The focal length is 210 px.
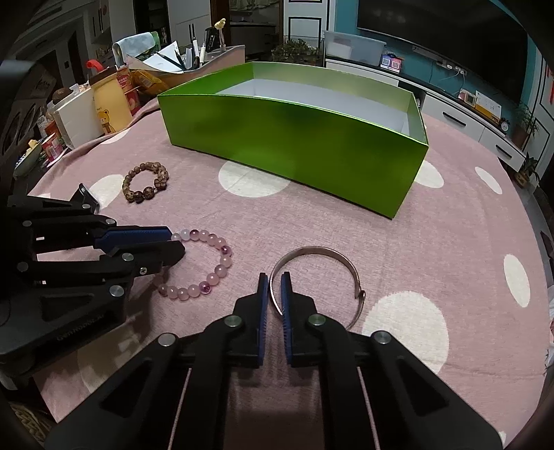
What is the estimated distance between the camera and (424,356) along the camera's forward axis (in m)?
0.091

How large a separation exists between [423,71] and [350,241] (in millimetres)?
2095

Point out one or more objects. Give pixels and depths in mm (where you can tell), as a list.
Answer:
- metal bangle [332, 254]
- yellow bear-print container [111, 100]: 260 mm

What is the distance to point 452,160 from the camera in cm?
23.7

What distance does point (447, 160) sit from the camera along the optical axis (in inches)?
9.23

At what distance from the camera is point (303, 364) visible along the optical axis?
0.214ft

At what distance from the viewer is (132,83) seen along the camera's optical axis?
33.0cm

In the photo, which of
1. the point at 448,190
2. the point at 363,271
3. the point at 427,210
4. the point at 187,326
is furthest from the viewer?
the point at 448,190

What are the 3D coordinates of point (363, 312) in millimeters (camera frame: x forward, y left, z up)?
(116, -55, -55)

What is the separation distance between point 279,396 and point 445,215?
0.703 feet

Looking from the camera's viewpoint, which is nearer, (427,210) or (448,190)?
(427,210)

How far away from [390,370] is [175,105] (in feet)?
0.880

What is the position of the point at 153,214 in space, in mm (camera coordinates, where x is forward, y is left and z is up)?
(171, 108, 10)

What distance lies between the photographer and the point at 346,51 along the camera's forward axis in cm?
118.1

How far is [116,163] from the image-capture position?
233mm

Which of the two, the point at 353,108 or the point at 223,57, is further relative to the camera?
the point at 223,57

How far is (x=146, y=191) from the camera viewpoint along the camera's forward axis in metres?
0.179

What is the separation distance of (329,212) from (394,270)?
0.229 ft
